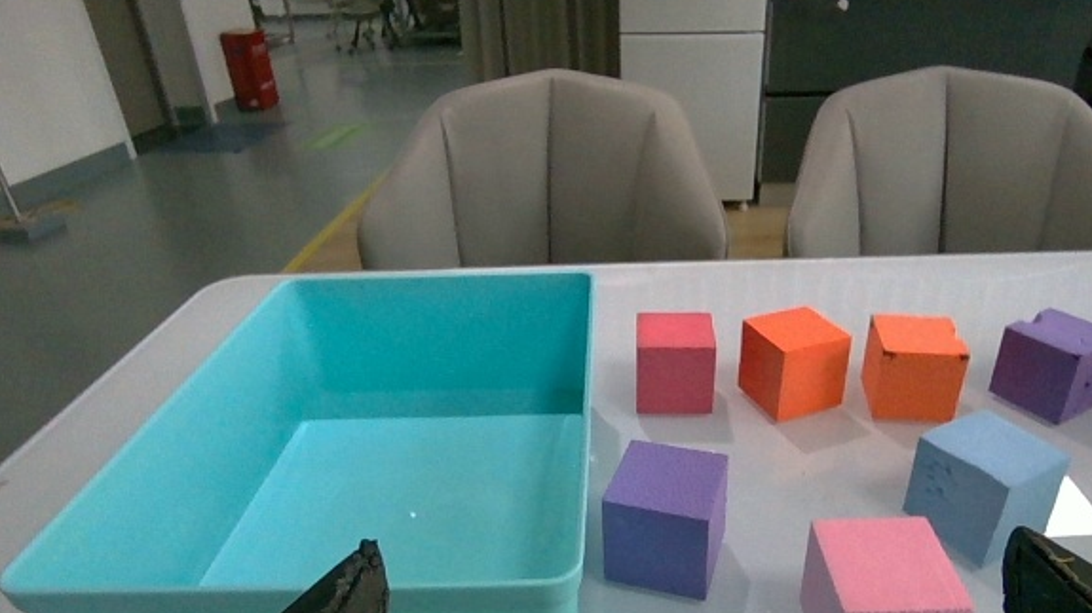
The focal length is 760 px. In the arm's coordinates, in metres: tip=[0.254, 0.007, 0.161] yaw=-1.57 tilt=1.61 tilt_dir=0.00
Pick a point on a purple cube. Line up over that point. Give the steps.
Purple cube: pixel (667, 494)
Going straight down, the gripper lands: below the picture
Error right in the picture ≈ 0.029 m
Error up in the picture ≈ 0.249 m
Picture right, in the arm's axes = (cos(yaw), sin(yaw)) = (cos(-1.57), sin(-1.57)) = (0.001, -1.000)
Picture up, in the arm's axes = (-sin(yaw), cos(yaw)) = (1.000, 0.001)
Move = error right × picture right + error up × picture up = 0.029 × (0.001, -1.000) + 0.249 × (1.000, 0.001) = (0.249, -0.029) m
Target = tip + move = (0.254, 0.007) + (0.249, -0.029) = (0.503, -0.022) m
Distance to move = √(0.249² + (-0.029)²) = 0.251 m
Lined up before moving (within 0.02 m)? 0.251 ≥ 0.02, so no
